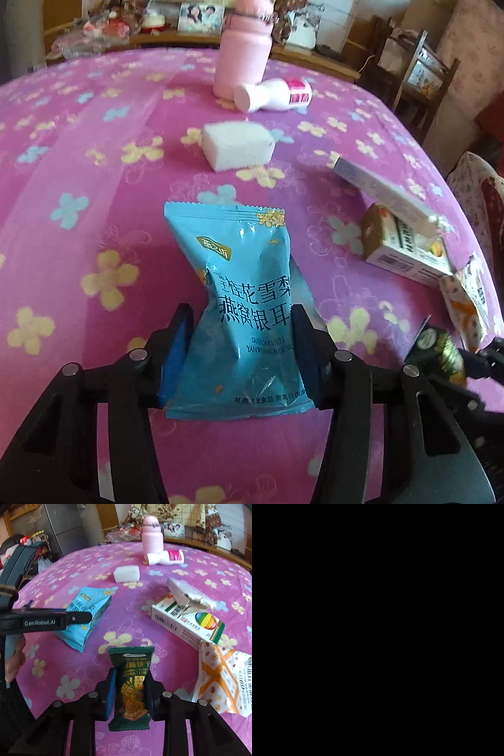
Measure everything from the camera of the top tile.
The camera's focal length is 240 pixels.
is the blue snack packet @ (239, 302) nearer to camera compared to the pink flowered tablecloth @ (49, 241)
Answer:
yes
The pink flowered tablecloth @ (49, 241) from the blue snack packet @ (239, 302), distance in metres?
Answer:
approximately 0.15 m
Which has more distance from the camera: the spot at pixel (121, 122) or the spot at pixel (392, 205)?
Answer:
the spot at pixel (121, 122)
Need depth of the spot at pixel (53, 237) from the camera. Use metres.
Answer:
approximately 0.14 m
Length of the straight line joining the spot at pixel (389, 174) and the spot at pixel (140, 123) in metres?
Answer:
approximately 0.33 m
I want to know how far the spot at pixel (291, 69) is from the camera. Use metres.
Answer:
approximately 0.48 m
